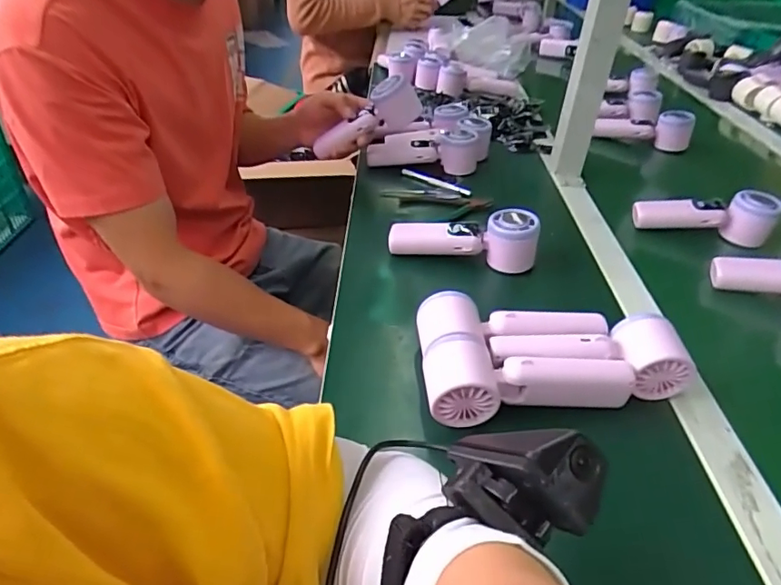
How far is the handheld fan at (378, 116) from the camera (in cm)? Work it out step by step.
Edges: (318, 159), (410, 83)
Physical size ≈ 17.4 cm
Size in pixels = √((410 - 318)² + (159 - 83)²) = 119 px
Focal length ≈ 530 px
Depth = focal length × physical size / size in pixels = 530 × 17.4 / 119 = 77.5 cm
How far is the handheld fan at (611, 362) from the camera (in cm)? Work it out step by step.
Edges: (498, 386), (690, 356)
Physical size ≈ 16.7 cm
Size in pixels = √((690 - 498)² + (386 - 356)²) = 194 px
Depth = focal length × physical size / size in pixels = 530 × 16.7 / 194 = 45.6 cm
